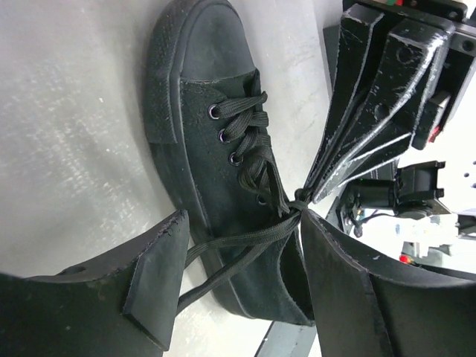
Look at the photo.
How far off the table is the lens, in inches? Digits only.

6.3

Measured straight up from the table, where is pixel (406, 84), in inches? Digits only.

5.4

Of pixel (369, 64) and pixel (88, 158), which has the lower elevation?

pixel (88, 158)

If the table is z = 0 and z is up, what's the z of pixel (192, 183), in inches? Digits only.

1.0

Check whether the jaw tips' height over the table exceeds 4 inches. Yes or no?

no

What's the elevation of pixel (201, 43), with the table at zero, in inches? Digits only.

1.6

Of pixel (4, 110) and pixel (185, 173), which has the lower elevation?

pixel (4, 110)

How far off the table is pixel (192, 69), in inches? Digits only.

1.4

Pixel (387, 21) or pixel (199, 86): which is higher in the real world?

pixel (387, 21)

